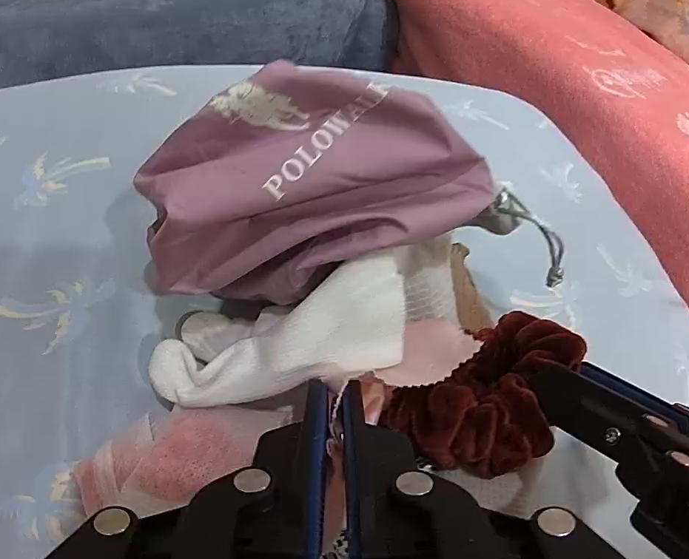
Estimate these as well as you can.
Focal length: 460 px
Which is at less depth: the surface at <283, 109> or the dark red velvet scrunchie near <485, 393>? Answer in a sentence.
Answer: Between the surface at <283, 109> and the dark red velvet scrunchie near <485, 393>, the lens is nearest to the surface at <283, 109>.
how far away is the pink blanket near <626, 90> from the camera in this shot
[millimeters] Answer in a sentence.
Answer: The pink blanket near <626, 90> has a depth from the camera of 392 millimeters.
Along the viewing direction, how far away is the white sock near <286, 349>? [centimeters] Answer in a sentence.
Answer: Seen from the camera, the white sock near <286, 349> lies at a depth of 13.6 centimeters.
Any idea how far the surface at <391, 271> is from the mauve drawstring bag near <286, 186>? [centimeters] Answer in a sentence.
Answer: The distance from the surface at <391, 271> to the mauve drawstring bag near <286, 186> is 4.1 centimeters.
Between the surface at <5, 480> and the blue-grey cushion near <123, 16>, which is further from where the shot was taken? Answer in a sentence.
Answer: Between the blue-grey cushion near <123, 16> and the surface at <5, 480>, the one lying at greater depth is the blue-grey cushion near <123, 16>.
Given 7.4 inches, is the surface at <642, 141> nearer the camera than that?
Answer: No.
